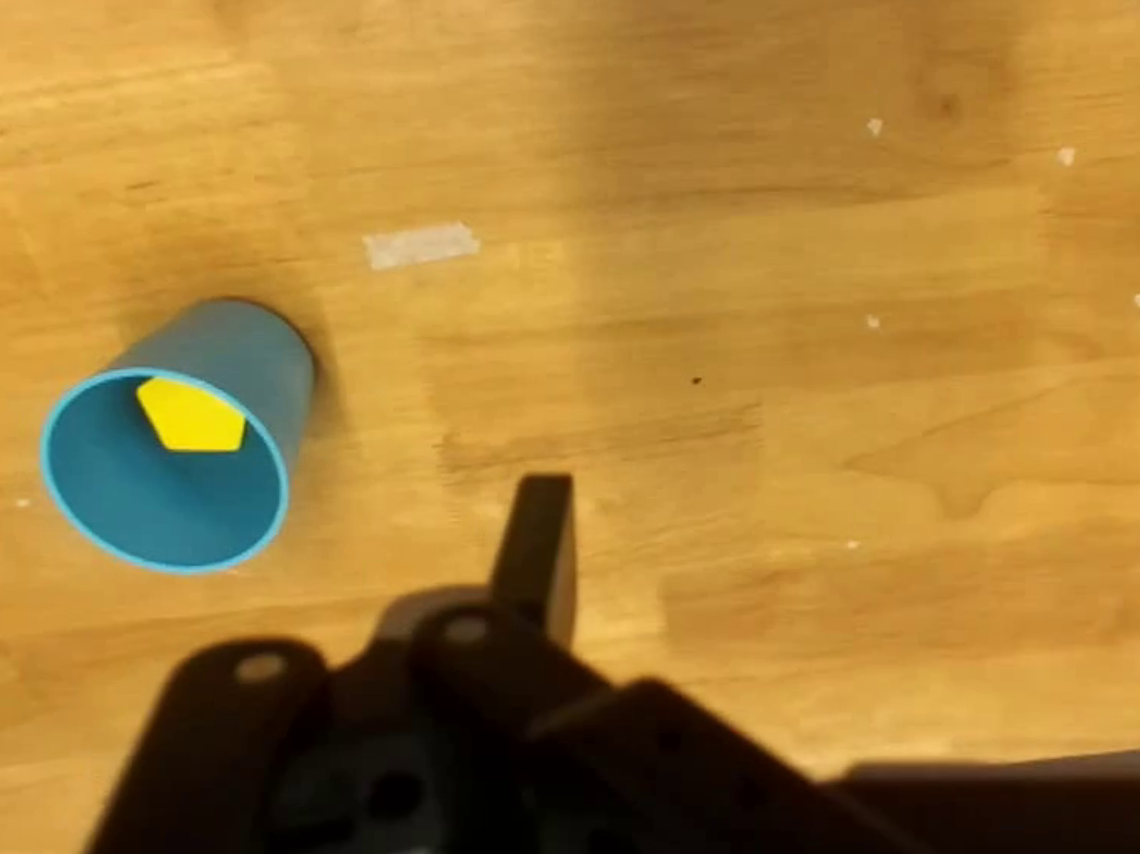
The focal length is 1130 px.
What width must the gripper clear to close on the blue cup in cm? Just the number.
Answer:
9.7
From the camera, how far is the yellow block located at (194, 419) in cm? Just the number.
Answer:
41.7
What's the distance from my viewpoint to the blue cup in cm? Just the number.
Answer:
41.0
